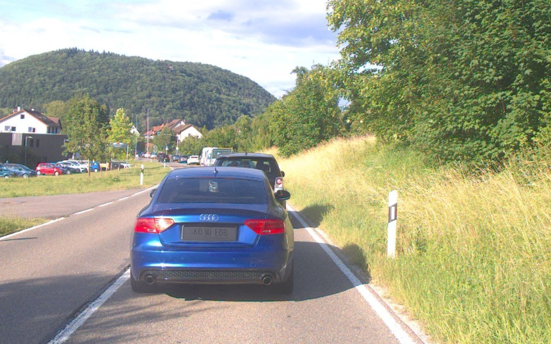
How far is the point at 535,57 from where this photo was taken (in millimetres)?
16557

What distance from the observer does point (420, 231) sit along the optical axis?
1074cm

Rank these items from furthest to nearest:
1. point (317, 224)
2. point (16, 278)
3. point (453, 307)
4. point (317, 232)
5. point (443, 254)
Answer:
point (317, 224)
point (317, 232)
point (443, 254)
point (16, 278)
point (453, 307)

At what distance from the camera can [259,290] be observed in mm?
7213

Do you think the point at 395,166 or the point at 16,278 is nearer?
the point at 16,278

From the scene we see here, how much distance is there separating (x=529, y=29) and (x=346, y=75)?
9.97 m

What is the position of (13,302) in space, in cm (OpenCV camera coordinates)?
(-268, 127, 665)

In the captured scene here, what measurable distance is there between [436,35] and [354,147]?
24565 mm

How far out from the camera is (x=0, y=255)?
974 centimetres

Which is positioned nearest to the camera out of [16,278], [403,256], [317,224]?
[16,278]

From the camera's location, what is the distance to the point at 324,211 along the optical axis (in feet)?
53.1

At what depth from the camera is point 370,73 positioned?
2700cm

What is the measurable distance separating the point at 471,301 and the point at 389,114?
809 inches

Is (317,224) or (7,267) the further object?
(317,224)

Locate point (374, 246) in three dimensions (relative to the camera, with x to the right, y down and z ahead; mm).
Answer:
(1637, 1171, 10750)

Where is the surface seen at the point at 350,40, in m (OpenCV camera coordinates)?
(3.01, -5.03, 25.92)

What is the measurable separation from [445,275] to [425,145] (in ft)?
44.3

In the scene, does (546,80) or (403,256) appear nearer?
(403,256)

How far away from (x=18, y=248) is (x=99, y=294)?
13.7ft

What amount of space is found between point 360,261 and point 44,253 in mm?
4859

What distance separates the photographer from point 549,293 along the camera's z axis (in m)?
6.33

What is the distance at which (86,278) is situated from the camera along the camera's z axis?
823 centimetres

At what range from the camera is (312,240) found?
1236 cm
